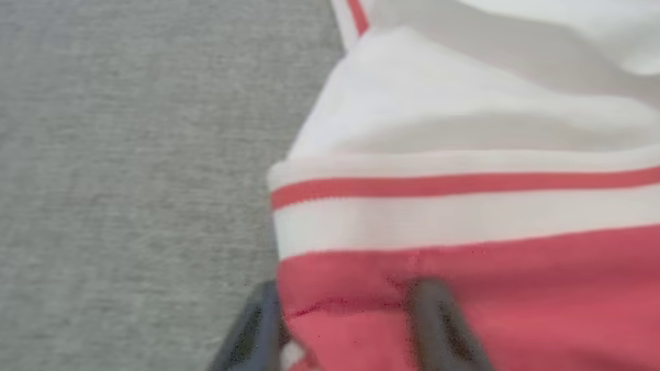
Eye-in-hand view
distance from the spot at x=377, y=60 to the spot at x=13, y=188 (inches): 3.3
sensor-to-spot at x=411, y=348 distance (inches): 3.4
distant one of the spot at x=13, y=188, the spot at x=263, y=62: spot at x=263, y=62
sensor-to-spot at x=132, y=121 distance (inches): 5.0
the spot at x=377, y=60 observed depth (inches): 5.1
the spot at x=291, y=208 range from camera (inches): 4.0
